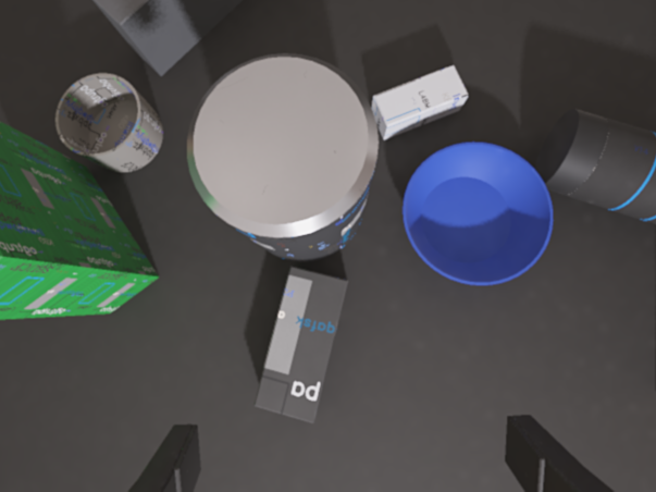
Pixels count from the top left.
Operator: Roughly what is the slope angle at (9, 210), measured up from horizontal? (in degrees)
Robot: 90
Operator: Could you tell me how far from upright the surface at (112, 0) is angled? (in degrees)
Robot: 90
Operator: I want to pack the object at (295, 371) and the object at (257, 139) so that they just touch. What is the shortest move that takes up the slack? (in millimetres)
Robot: 4
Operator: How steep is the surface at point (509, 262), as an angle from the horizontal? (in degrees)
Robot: 58
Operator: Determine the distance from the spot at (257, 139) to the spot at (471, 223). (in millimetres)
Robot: 151
